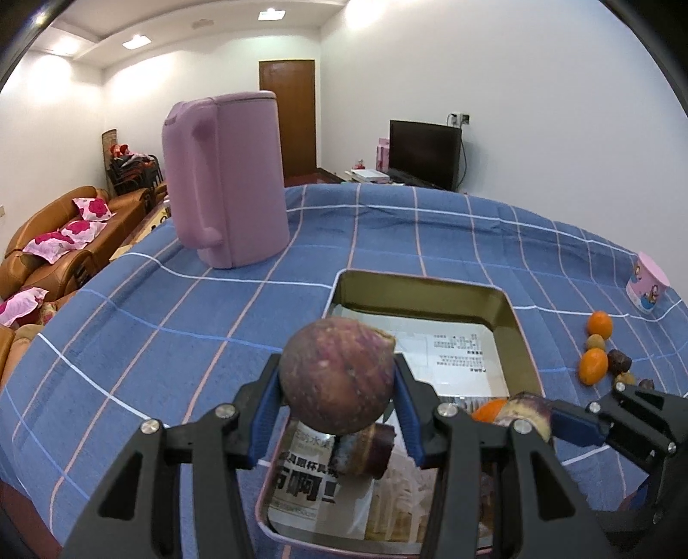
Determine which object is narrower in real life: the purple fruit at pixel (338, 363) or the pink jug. the purple fruit
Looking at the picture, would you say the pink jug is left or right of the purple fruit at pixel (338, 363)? left
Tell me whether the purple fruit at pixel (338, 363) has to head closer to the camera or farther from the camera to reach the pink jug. farther
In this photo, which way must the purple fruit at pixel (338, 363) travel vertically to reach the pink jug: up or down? up
